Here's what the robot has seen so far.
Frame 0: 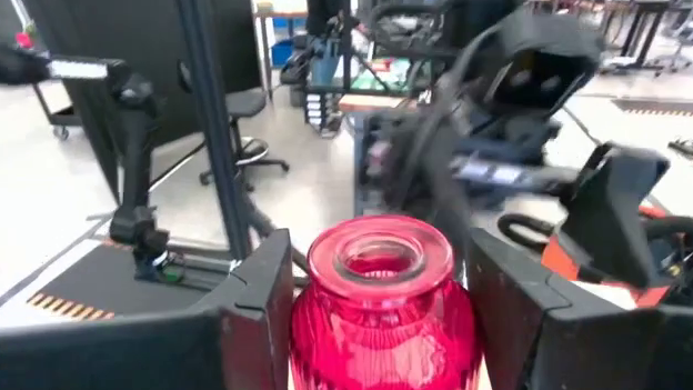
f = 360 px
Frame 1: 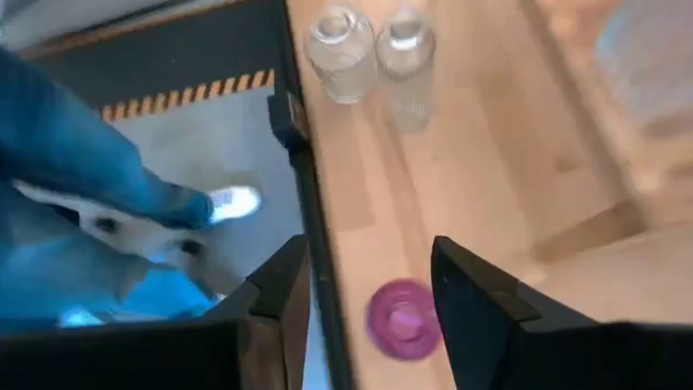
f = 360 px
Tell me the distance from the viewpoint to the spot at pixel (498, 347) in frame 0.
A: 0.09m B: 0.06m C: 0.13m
A
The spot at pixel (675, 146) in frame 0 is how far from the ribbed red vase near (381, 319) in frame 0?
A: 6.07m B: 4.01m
B
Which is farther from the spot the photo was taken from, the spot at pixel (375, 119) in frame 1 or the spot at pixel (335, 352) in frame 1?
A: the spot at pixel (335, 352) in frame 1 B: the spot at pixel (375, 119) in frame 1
B
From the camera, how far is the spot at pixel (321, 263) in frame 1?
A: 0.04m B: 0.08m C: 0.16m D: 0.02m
B
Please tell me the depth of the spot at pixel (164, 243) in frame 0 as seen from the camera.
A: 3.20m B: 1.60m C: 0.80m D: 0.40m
C
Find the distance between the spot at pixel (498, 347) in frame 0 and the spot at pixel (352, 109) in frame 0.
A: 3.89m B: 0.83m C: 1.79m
C
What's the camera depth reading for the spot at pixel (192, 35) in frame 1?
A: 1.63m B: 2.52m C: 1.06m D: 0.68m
A
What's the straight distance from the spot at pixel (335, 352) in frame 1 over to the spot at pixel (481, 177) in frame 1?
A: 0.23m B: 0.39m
A
